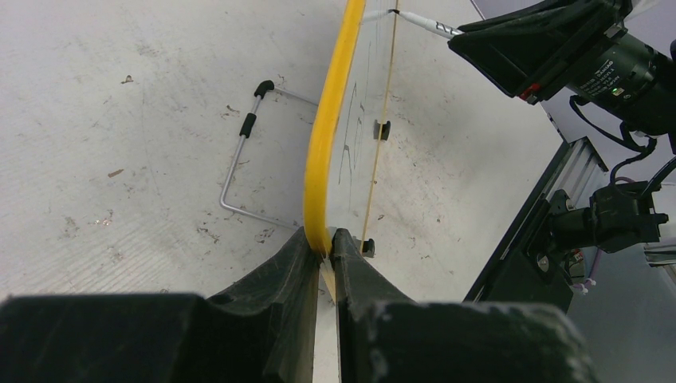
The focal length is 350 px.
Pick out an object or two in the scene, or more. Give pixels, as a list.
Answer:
- bent wire stand (248, 125)

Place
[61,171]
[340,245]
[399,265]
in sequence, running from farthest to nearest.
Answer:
[399,265] > [61,171] > [340,245]

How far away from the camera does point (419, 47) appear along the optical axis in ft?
1.81

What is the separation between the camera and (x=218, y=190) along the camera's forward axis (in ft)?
1.08

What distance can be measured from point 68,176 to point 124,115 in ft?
0.23

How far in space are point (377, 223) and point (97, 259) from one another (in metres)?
0.28

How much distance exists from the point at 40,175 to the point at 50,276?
0.257 feet

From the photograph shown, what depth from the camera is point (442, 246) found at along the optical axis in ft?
1.49

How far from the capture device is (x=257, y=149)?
362mm

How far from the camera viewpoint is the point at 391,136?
46.4cm

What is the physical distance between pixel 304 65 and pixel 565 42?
27.2 cm

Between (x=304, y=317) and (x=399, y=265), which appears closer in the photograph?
(x=304, y=317)

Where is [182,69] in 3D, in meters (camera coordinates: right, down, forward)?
(-0.155, -0.127, 0.346)

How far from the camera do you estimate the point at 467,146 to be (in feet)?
1.77

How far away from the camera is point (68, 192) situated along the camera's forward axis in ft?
0.89

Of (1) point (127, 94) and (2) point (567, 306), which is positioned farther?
(2) point (567, 306)

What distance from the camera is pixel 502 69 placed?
12.64 inches

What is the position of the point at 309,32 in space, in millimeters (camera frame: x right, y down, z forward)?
(-34, -211, 445)
